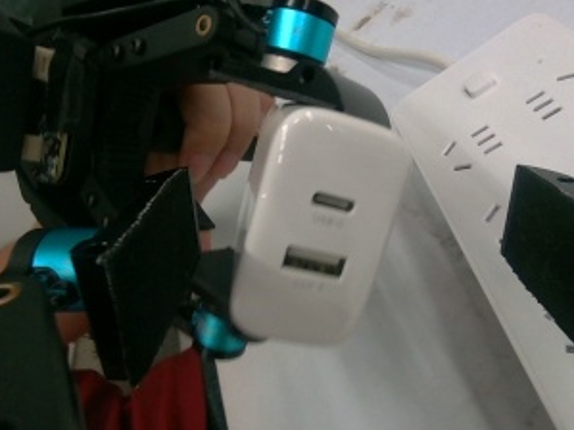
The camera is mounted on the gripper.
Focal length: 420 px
Guess how far pixel (x=532, y=231) is from the lens. (in inches) Return JSON.
Answer: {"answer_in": 3.6}
camera to pixel (x=513, y=121) distance pls
(in inches) Return JSON.
Answer: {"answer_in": 6.5}
does pixel (x=275, y=33) exceed 8.9 inches in distance from the camera
Return JSON.
Answer: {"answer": false}
Estimate the distance between the camera and the white power strip at pixel (x=557, y=141). (in inches) Return JSON.
Answer: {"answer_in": 5.9}
Any idea how far pixel (x=480, y=123) is from the white power strip at pixel (x=557, y=141), in inches? Return JSON.
Answer: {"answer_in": 1.4}
Estimate how far from the lens pixel (x=373, y=47) is. (in inches) Return JSON.
Answer: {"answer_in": 12.7}
distance camera pixel (x=288, y=286)
(in inches) Return JSON.
Answer: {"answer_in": 3.7}
Need to know the nearer one: pixel (x=480, y=123) or pixel (x=507, y=382). Return JSON.
Answer: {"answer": "pixel (x=507, y=382)"}
